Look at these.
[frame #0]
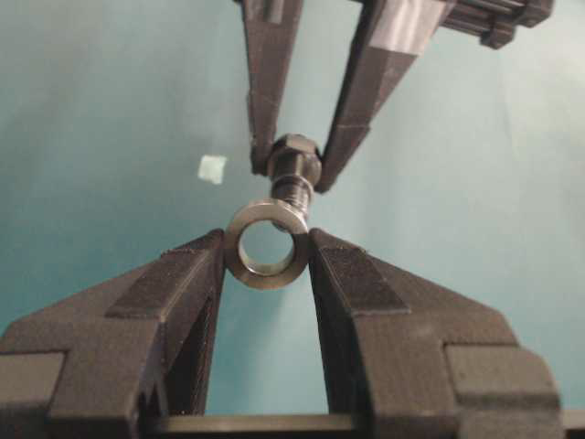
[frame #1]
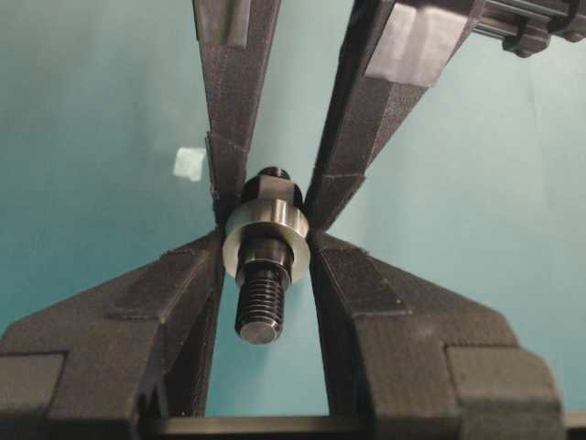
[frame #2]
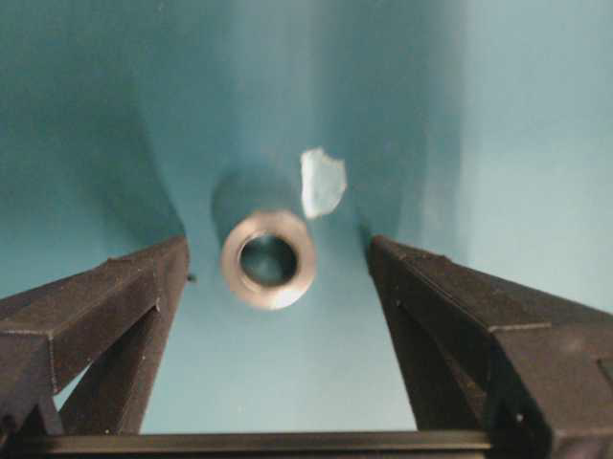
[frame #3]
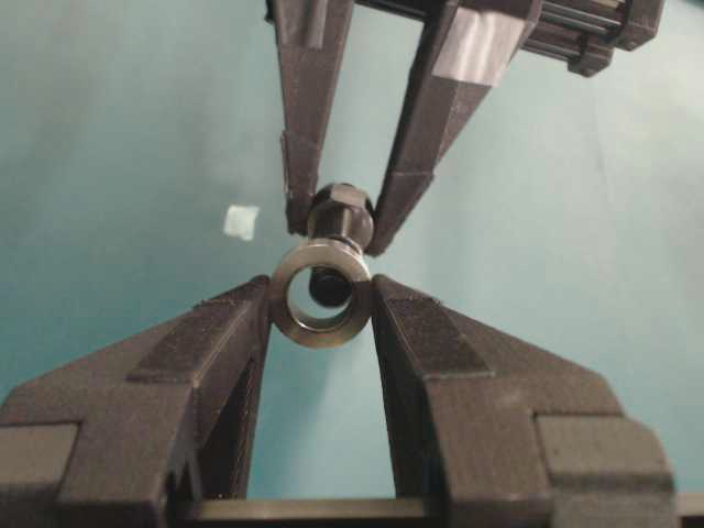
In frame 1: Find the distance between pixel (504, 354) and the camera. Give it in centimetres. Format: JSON {"value_cm": 7.3}
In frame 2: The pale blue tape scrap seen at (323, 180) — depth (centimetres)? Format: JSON {"value_cm": 15.5}
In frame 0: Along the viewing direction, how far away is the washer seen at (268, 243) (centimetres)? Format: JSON {"value_cm": 23.9}
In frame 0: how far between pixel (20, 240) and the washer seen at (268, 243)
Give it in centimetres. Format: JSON {"value_cm": 9.4}
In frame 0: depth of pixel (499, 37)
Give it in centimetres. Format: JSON {"value_cm": 16.8}
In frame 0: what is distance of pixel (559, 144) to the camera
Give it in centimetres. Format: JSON {"value_cm": 33.8}
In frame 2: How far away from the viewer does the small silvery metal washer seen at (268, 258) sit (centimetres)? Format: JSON {"value_cm": 15.9}
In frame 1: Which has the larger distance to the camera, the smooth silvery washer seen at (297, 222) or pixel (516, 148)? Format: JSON {"value": "pixel (516, 148)"}
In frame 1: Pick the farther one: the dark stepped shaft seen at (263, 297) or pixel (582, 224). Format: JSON {"value": "pixel (582, 224)"}
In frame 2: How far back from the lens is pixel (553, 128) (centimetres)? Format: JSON {"value_cm": 15.2}
